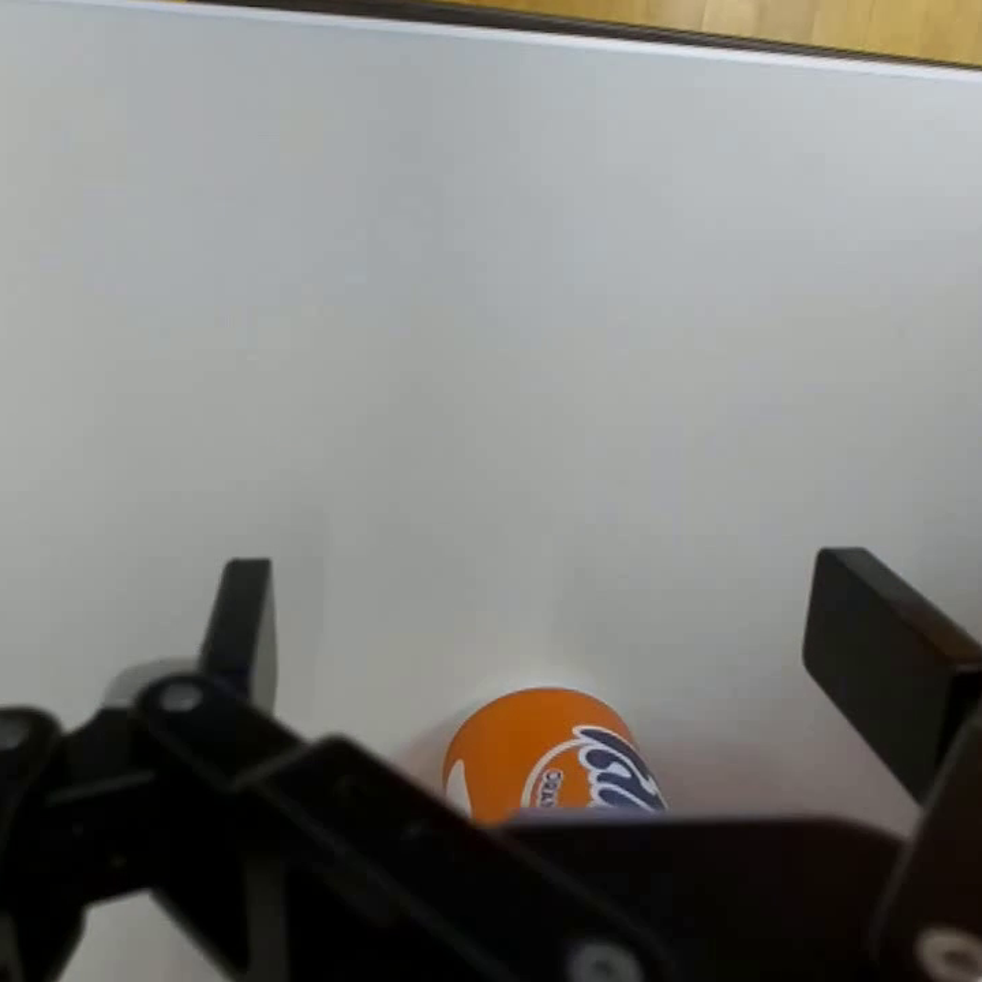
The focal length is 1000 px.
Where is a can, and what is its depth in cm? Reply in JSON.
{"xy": [544, 752], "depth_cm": 25.7}
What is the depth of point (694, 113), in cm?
24.2
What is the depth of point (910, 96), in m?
0.243
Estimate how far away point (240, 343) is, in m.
0.255
